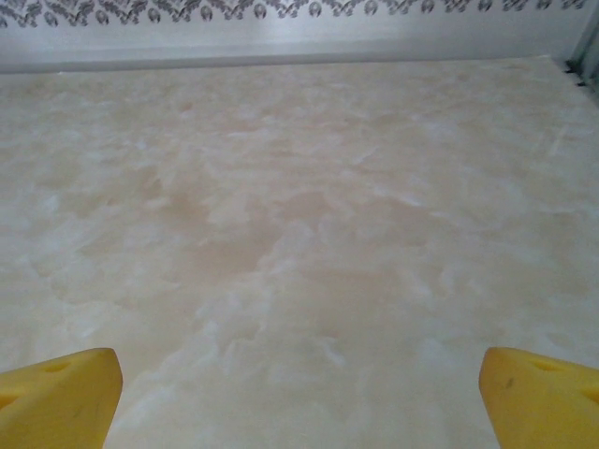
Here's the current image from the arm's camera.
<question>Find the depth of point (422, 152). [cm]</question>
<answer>28.7 cm.</answer>
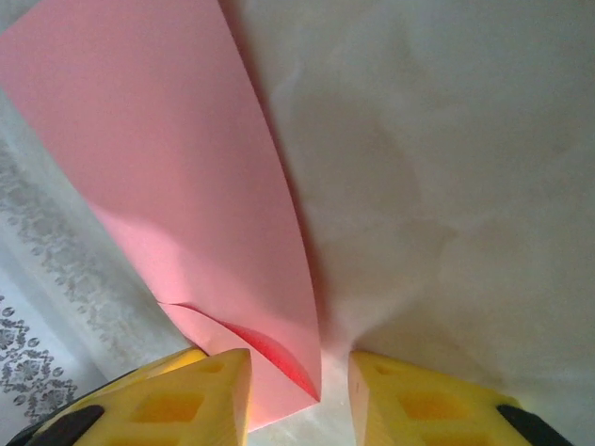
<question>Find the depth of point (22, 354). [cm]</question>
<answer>55.2 cm.</answer>
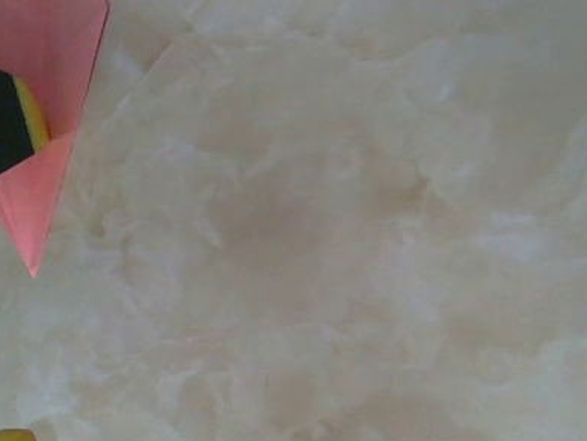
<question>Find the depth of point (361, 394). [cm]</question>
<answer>19.1 cm.</answer>
